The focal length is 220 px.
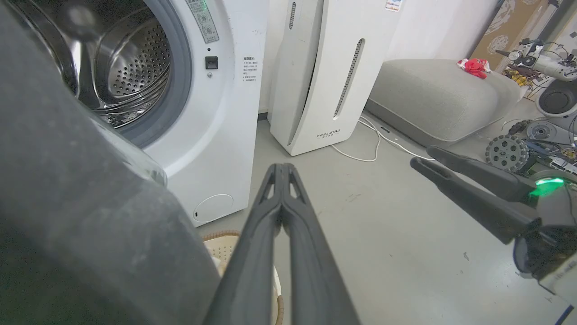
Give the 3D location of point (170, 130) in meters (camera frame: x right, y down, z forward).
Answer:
(-0.226, -0.051, 0.430)

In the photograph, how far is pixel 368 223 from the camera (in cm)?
79.0

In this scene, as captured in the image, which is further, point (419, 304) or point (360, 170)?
point (360, 170)

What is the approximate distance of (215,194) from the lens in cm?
59.0

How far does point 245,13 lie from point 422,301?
0.83 metres

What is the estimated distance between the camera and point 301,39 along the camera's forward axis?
0.78 metres

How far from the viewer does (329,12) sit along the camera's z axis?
2.078 ft

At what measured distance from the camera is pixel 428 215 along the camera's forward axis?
87.2 centimetres

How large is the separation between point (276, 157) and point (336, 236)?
41.9 cm

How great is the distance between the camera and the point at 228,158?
52.8cm

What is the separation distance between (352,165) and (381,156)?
0.674 feet

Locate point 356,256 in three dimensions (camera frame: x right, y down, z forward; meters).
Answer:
(0.221, 0.313, 0.682)

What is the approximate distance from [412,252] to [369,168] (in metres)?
0.41

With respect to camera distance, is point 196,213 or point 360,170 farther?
point 360,170

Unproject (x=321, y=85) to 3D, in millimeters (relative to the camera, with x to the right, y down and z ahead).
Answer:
(126, -254, 784)

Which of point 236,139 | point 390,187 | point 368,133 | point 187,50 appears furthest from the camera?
point 368,133

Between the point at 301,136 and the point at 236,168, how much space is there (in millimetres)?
413

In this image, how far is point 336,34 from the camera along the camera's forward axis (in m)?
0.68

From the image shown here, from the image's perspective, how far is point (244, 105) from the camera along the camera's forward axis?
0.46 metres

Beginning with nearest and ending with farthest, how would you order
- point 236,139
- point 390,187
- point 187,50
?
1. point 187,50
2. point 236,139
3. point 390,187

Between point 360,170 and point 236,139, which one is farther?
point 360,170

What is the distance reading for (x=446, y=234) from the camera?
0.82m

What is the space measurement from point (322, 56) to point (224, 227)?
2.030ft
